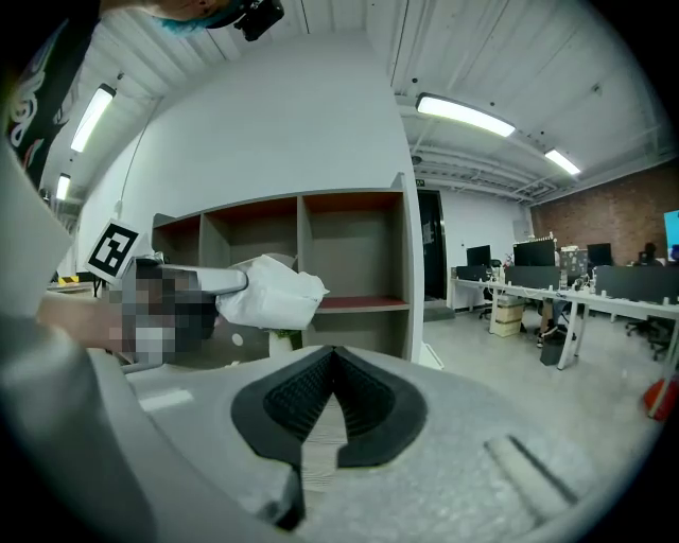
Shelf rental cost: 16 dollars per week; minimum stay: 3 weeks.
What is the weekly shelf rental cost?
The shelf rental costs 16 dollars per week.
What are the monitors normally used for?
They are used to display images and text from a computer.
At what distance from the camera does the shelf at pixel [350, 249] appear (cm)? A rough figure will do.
48 cm
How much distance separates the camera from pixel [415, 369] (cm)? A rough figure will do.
7 cm
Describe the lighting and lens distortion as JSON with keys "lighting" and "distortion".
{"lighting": "bright overhead lights", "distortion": "strong fisheye"}
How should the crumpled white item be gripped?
Gently, without tearing it.
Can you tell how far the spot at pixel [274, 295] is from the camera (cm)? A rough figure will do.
18 cm
